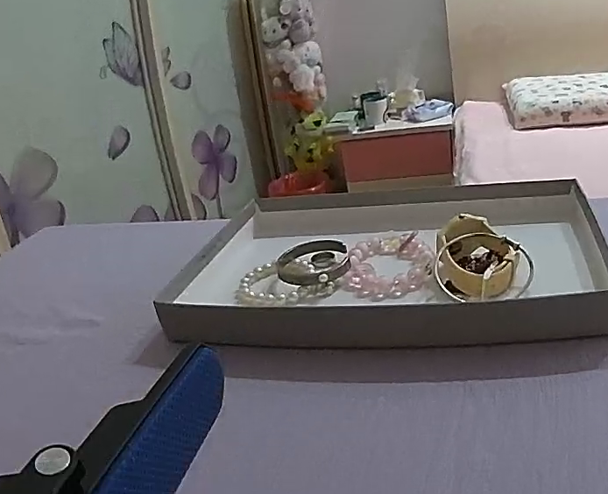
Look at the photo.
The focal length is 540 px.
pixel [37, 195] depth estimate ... 1.19 meters
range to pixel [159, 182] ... 1.72 meters
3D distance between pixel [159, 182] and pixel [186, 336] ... 1.40 meters
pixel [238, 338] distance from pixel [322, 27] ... 2.14 meters
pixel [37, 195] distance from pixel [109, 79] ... 0.45 meters
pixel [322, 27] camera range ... 2.26 meters
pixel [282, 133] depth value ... 2.40 meters
